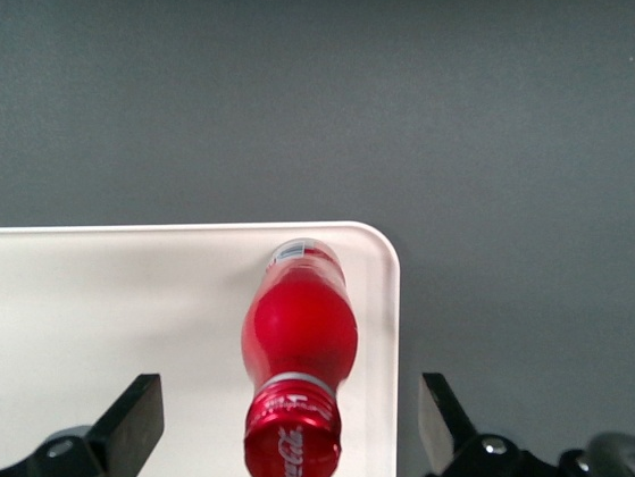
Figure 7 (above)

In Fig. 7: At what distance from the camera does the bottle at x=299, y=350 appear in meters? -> I'd say 0.151 m.
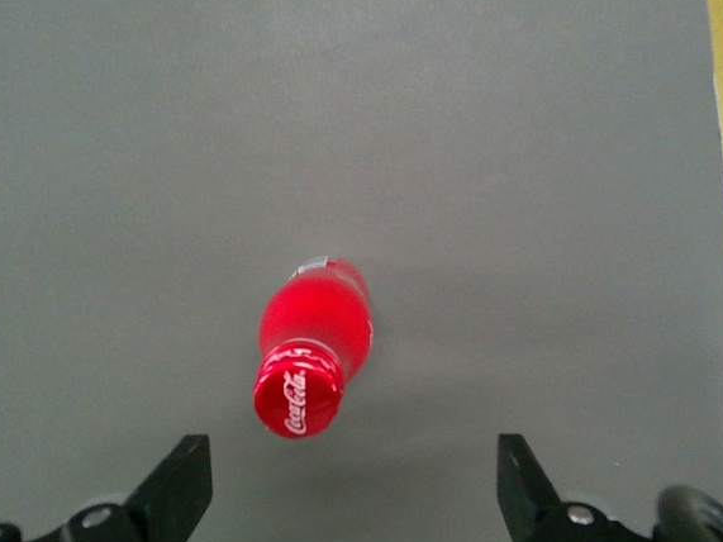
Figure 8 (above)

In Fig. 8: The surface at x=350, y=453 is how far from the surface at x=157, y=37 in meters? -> Approximately 0.302 m.
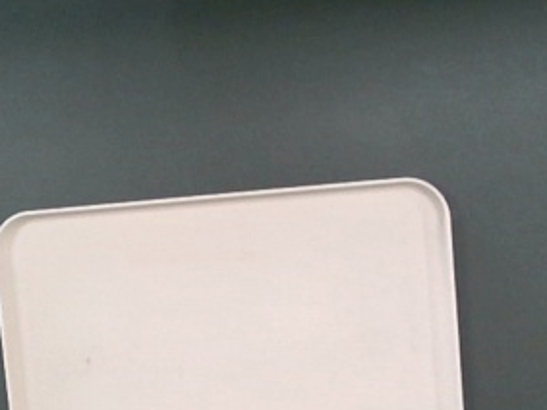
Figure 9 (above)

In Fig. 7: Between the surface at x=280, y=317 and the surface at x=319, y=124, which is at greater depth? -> Probably the surface at x=319, y=124.
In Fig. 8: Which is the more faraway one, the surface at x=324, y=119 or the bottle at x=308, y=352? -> The surface at x=324, y=119 is the farther one.
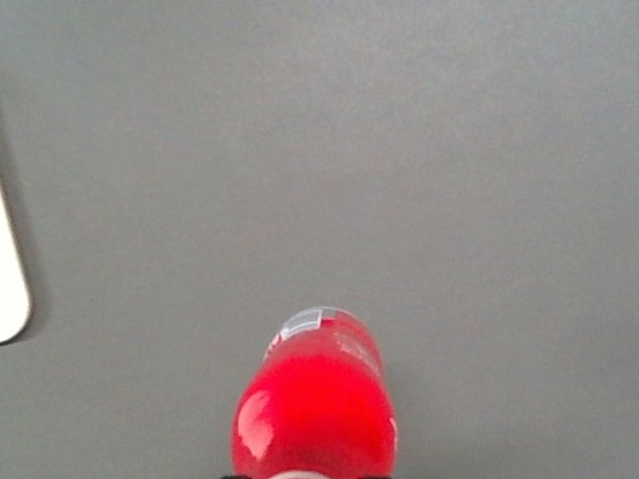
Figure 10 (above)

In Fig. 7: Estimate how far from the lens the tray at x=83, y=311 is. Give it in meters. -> It's about 0.294 m away.
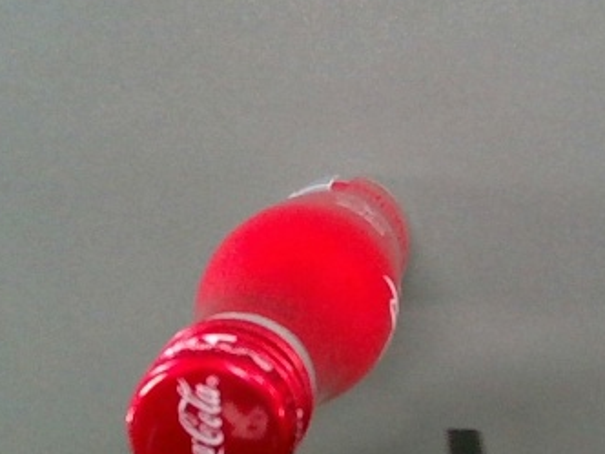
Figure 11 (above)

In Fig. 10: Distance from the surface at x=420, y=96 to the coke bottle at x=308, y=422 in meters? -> Roughly 0.387 m.
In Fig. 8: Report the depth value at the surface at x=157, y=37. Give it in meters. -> Approximately 0.306 m.
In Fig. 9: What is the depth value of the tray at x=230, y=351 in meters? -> About 0.614 m from the camera.
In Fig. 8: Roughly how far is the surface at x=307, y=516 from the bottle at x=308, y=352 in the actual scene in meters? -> Roughly 0.248 m in a straight line.
